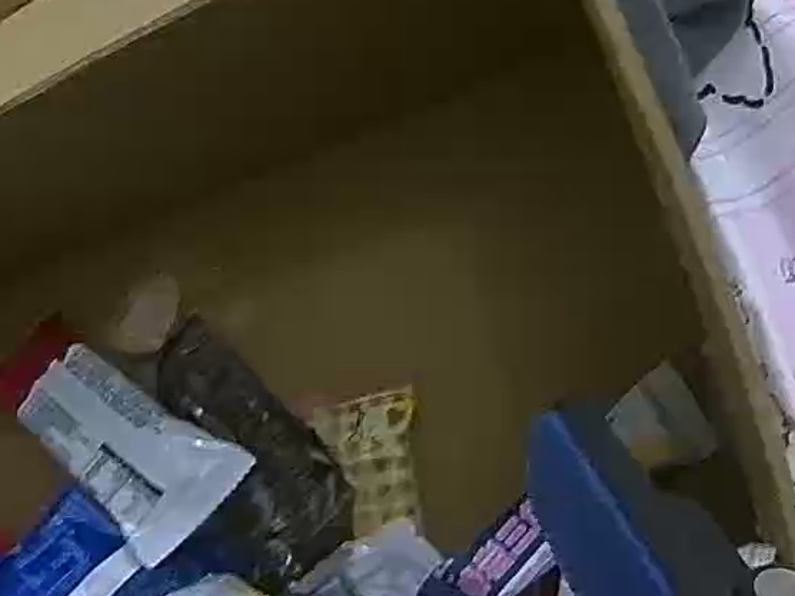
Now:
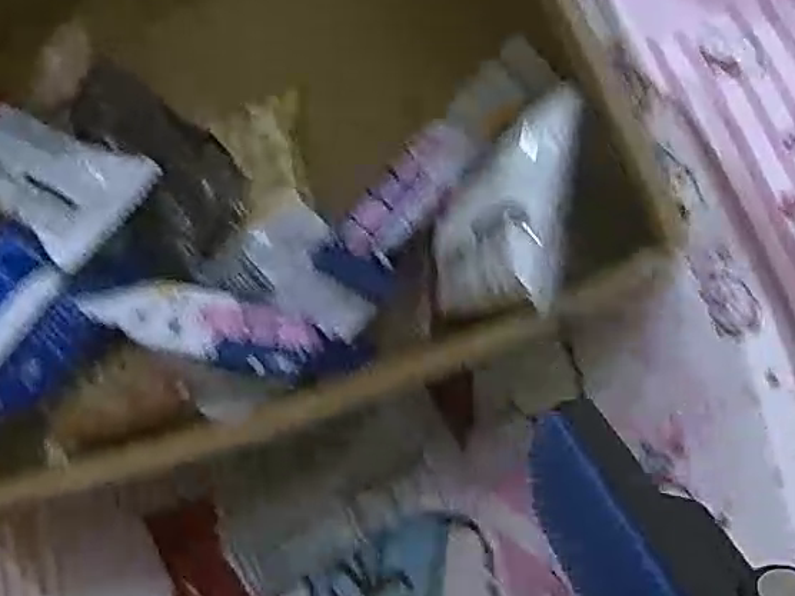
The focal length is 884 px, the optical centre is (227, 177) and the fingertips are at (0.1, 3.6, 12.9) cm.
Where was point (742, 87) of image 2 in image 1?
out of view
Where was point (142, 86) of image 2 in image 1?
[238, 358]
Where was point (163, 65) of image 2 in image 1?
[262, 328]
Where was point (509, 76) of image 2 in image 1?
[651, 404]
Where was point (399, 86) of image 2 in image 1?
[529, 397]
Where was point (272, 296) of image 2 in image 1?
out of view
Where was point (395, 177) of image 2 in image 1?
[520, 519]
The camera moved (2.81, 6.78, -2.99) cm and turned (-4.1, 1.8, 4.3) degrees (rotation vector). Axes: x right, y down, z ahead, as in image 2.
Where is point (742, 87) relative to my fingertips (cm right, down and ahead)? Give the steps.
Same point in image 1: out of view, so can't triangulate
Depth by eye ≈ 22.0 cm
Right of the camera ≈ 14.7 cm
Down from the camera ≈ -2.6 cm
From the fingertips = (right, down, depth) − fingertips = (14.7, -2.6, 22.0) − (0.1, 3.6, 12.9) = (14.6, -6.2, 9.1) cm
Between the fingers? no
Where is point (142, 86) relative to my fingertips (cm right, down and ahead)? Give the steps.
Same point in image 1: (238, 358)
Lens distortion: small
With the camera's turn undone = (238, 358) rotated by (4.1, -1.8, -4.3) degrees = (221, 293)
Parallax in y = 293 − 86 = 207 px
Pixels from centre = 293 − 177 = 116 px
Depth = (focal length × move down − pixels from centre × move ahead) ÷ parallax = (884 × 6.78 − 116 × (-2.99)) ÷ 207 = (5993.52 − (-346.84)) ÷ 207 = 6340.36 ÷ 207 = 30.6 cm
Right of the camera = (x − centre x) × depth ÷ focal length = (142 − 227) × 30.6 ÷ 884 = -2.9 cm
Down from the camera = (y − centre y) × depth ÷ focal length = (86 − 177) × 30.6 ÷ 884 = -3.1 cm
From the fingertips = (right, down, depth) − fingertips = (-2.9, -3.1, 30.6) − (0.1, 3.6, 12.9) = (-3.0, -6.7, 17.7) cm
Between the fingers? no
